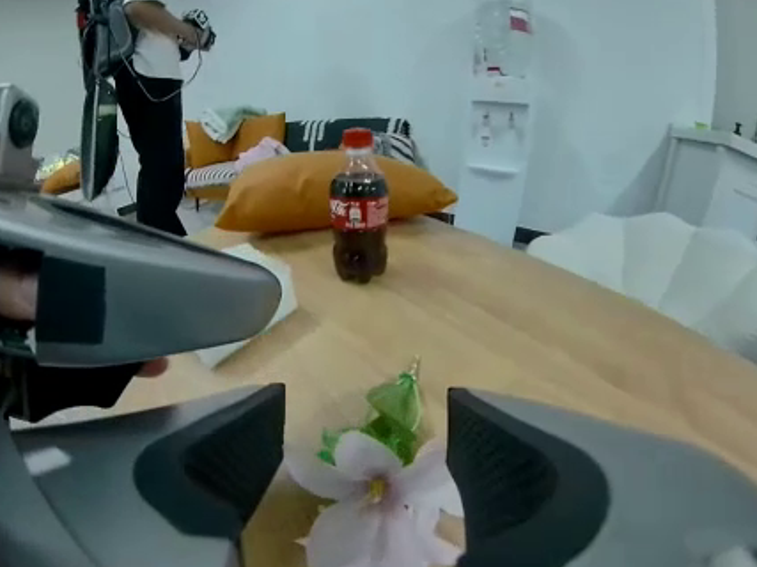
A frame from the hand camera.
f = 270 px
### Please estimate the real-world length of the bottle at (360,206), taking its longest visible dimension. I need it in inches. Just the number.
6.1

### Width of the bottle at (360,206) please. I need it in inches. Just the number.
2.1

